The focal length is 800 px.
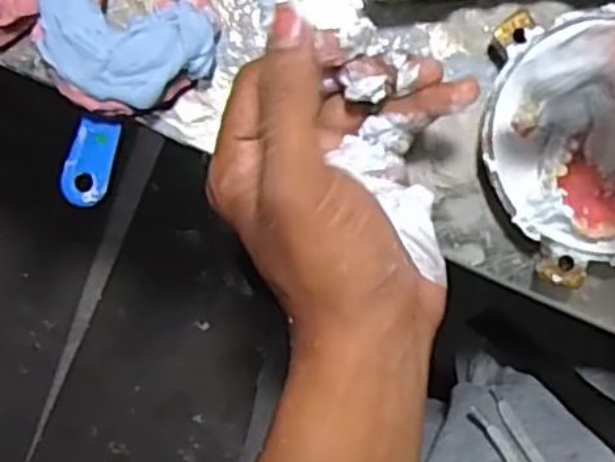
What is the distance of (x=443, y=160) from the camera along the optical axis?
378 millimetres

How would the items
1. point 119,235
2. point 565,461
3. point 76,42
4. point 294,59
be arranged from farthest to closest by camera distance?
point 119,235 > point 565,461 > point 76,42 > point 294,59

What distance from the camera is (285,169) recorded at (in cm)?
28.0

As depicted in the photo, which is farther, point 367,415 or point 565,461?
point 565,461

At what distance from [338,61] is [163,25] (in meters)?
0.08

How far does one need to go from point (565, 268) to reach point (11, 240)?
1.07 metres

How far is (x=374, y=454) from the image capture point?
0.30 meters

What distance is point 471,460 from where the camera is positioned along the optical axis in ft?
1.40

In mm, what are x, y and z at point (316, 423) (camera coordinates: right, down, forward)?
(3, 69, 293)

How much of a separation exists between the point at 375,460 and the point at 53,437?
43.70 inches

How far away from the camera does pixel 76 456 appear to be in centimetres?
129.1

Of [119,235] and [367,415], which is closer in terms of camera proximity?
[367,415]

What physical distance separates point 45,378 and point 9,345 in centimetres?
7.6

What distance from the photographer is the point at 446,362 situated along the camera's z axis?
0.68 m

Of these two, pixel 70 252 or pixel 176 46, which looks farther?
pixel 70 252

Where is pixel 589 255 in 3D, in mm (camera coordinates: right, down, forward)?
(123, 10, 352)

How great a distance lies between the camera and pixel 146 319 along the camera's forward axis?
1.27 m

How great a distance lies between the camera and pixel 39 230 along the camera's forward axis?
1258 mm

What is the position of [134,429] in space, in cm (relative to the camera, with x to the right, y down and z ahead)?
(-27.6, 31.6, 129.4)

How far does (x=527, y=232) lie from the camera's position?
0.35 metres

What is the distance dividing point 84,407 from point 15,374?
0.12 m

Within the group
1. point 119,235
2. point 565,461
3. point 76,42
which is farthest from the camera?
point 119,235

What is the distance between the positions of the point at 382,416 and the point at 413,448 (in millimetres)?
23
